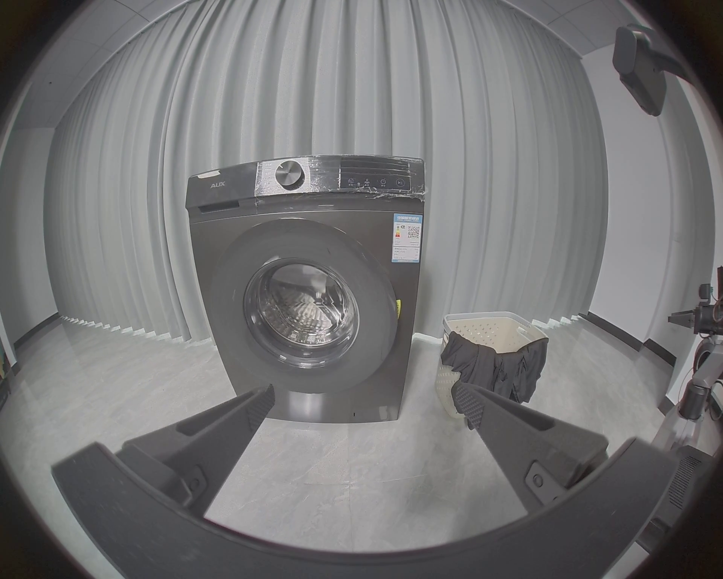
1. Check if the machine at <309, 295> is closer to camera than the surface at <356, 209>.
no
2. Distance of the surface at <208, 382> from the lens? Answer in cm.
about 75.9 centimeters
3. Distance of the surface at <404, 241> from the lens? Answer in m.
about 0.432 meters
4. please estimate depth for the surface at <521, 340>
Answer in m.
about 0.678 meters
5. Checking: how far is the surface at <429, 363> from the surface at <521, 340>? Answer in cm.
about 47.2 centimeters
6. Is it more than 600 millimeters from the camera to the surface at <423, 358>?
yes
